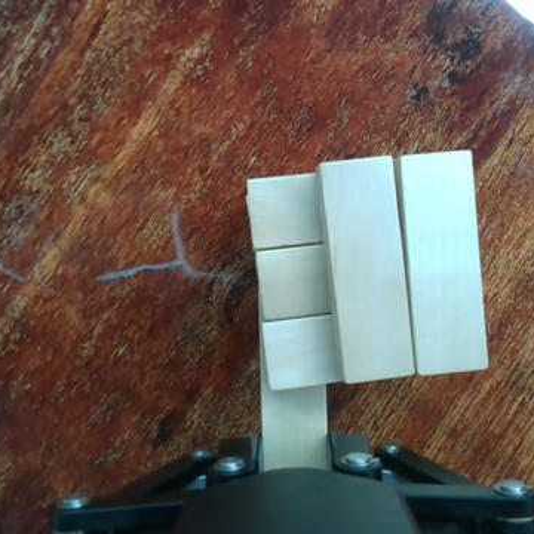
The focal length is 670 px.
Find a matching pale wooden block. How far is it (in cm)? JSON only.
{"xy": [435, 175], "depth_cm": 22.8}
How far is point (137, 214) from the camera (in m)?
0.324
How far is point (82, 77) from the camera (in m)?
0.321
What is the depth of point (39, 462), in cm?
32.3
